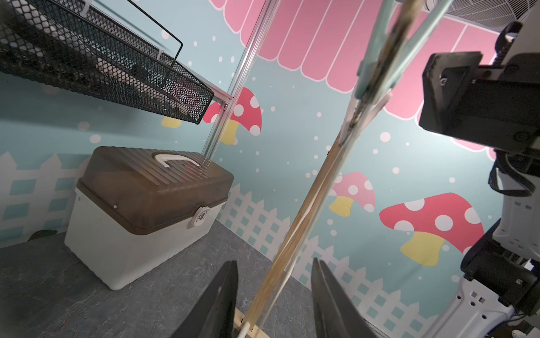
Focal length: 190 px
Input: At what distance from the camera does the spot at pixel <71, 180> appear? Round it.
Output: Roughly 0.42 m
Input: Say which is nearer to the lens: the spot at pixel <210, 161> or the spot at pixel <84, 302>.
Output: The spot at pixel <84, 302>
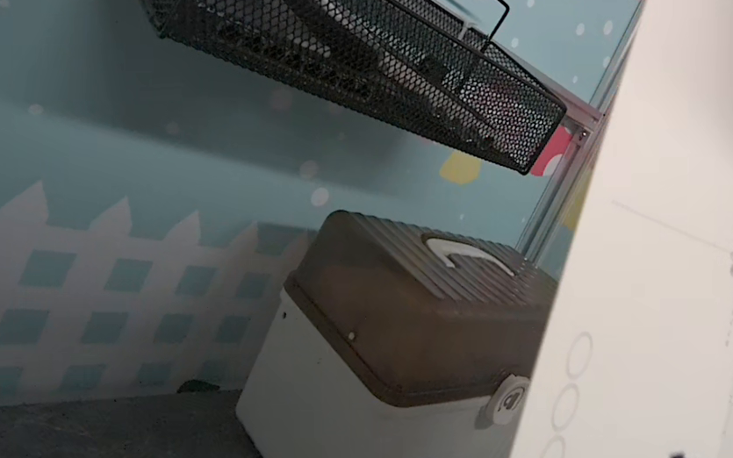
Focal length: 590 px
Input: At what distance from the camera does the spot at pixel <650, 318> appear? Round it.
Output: Roughly 0.11 m
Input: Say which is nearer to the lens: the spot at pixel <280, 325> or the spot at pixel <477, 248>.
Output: The spot at pixel <280, 325>
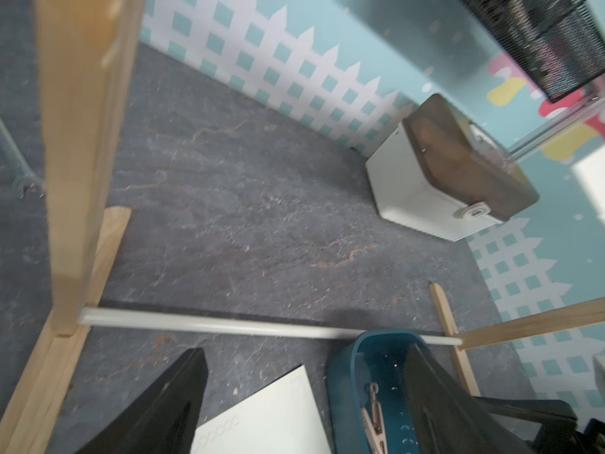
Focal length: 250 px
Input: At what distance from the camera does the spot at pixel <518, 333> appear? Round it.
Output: Roughly 0.42 m
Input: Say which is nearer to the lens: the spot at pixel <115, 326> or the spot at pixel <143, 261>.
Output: The spot at pixel <115, 326>
